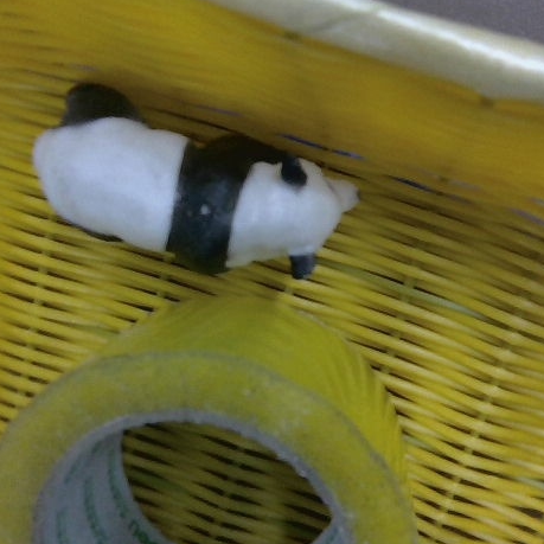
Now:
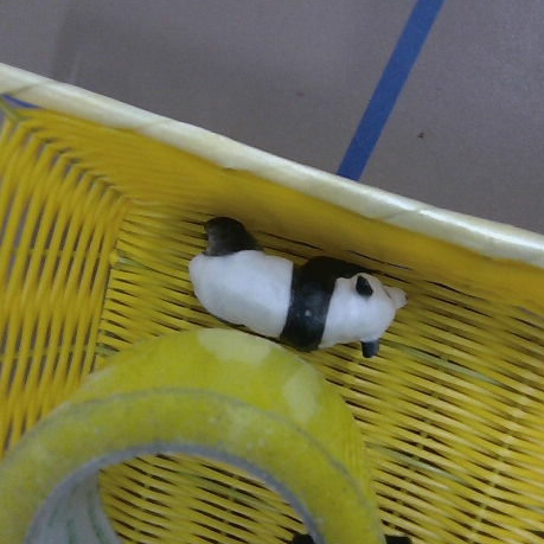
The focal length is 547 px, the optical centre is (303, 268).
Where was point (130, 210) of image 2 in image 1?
out of view
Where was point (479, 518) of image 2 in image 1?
[450, 494]
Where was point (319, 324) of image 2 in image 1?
[222, 226]
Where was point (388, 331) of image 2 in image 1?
[330, 246]
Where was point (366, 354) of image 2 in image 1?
[298, 275]
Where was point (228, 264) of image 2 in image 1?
[81, 137]
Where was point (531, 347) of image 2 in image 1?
[527, 267]
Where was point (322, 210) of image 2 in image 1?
[219, 34]
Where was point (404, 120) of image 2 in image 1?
out of view
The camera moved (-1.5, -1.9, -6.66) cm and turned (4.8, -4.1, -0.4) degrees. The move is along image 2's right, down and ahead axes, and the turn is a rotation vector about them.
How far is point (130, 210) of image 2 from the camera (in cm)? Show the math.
In image 1: out of view, so can't triangulate
Depth by eye ≈ 24.0 cm
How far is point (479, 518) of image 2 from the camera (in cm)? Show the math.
In image 1: (450, 494)
Lens distortion: small
Without the rotation = (450, 494) rotated by (-4.8, 4.1, 0.4) degrees = (498, 557)
Shift in y = 557 − 518 = 39 px
Pixels from centre = 557 − 268 = 289 px
Depth = (focal length × move down − pixels from centre × move ahead) / shift = (547 × (-1.9) − 289 × (-6.66)) / 39 = (-1039.3 − (-1924.74)) / 39 = 885.44 / 39 = 22.7 cm
